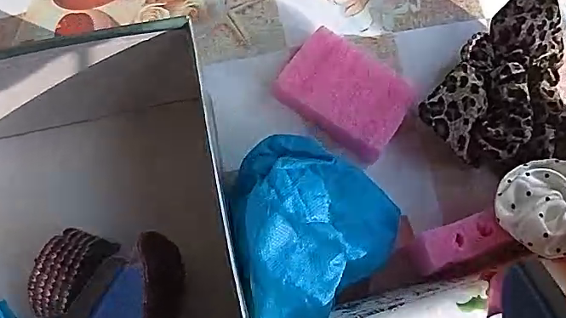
### In three-dimensional space, how far apart are the pink foam block seen at column 340, row 88 and the blue cloth seen at column 312, row 223? In inches, please. Digits only.
3.2

### To grasp the pink foam block seen at column 340, row 88, what opening width is needed? In inches, please. Digits only.
2.7

### I need to know which is nearer the camera, the blue cloth seen at column 312, row 223 or the leopard-print cloth seen at column 501, row 111.
blue cloth

